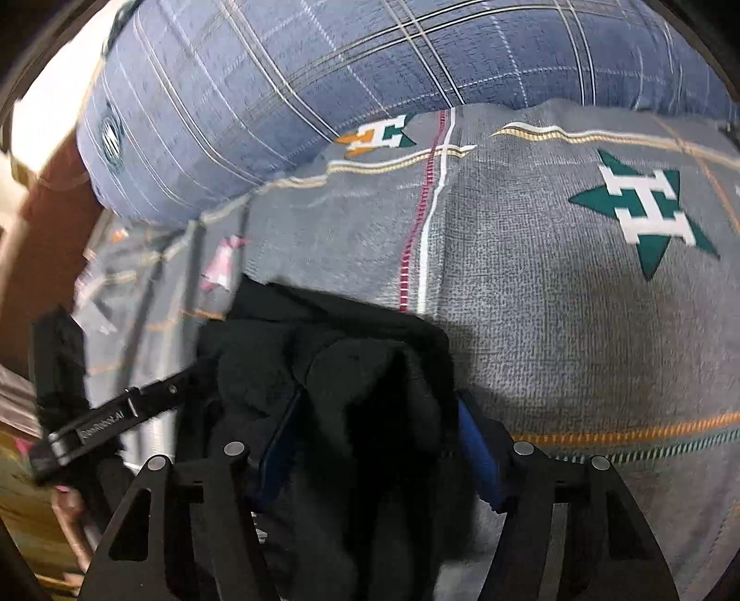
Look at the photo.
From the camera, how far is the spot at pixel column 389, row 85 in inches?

Around 8.9 inches.

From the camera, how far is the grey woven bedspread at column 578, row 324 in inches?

Around 4.4 inches.

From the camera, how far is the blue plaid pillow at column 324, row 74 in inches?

Around 8.7 inches.

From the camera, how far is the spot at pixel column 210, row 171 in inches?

Around 13.9 inches.

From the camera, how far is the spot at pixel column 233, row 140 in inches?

Around 12.0 inches.

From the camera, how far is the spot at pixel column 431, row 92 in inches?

Around 8.9 inches.

